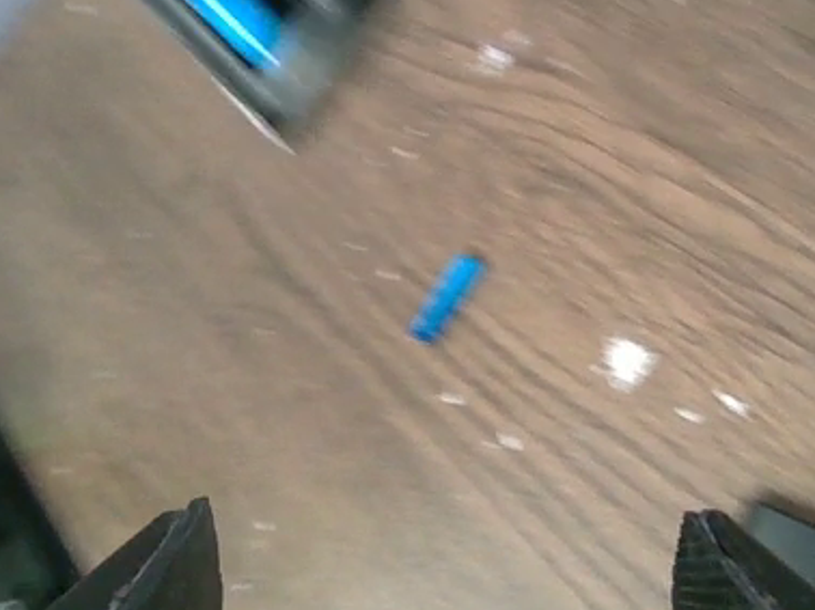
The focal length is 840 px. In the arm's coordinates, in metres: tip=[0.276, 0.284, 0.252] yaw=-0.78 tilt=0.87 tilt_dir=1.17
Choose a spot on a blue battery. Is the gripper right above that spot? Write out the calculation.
Blue battery: pixel (462, 274)
Spot straight below the gripper: (744, 568)
Gap right in the picture ≈ -0.108 m
Gap up in the picture ≈ 0.121 m
Picture right, in the arm's axes = (cos(yaw), sin(yaw)) = (cos(-0.78), sin(-0.78)) = (0.711, -0.703)
Picture up, in the arm's axes = (-sin(yaw), cos(yaw)) = (0.703, 0.711)
Move = gap right · picture right + gap up · picture up = -0.108 · (0.711, -0.703) + 0.121 · (0.703, 0.711) = (0.008, 0.162) m
Goal = tip + move = (0.276, 0.284) + (0.008, 0.162) = (0.284, 0.446) m
Distance to move = √(0.008² + 0.162²) = 0.162 m
Lined up (within 0.02 m)? 0.162 ≥ 0.02, so no
